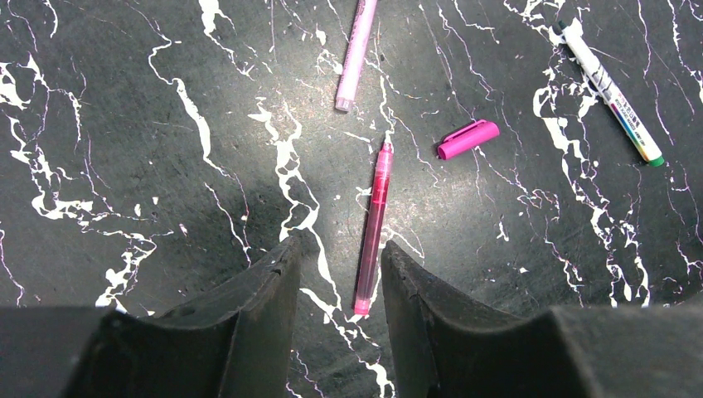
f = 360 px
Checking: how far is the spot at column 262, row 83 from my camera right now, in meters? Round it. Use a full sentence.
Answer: Looking through the camera, the spot at column 262, row 83 is about 0.22 meters away.
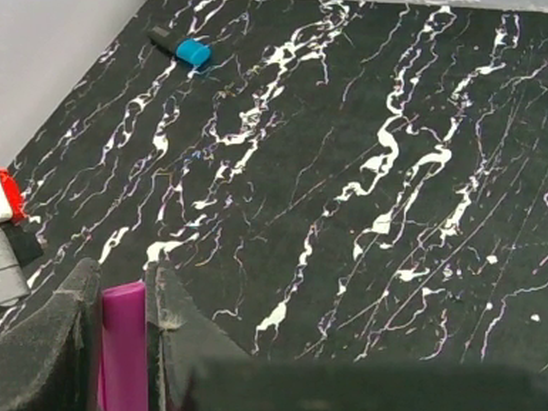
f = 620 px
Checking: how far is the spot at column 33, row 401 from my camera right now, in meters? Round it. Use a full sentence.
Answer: Looking through the camera, the spot at column 33, row 401 is about 0.06 meters away.
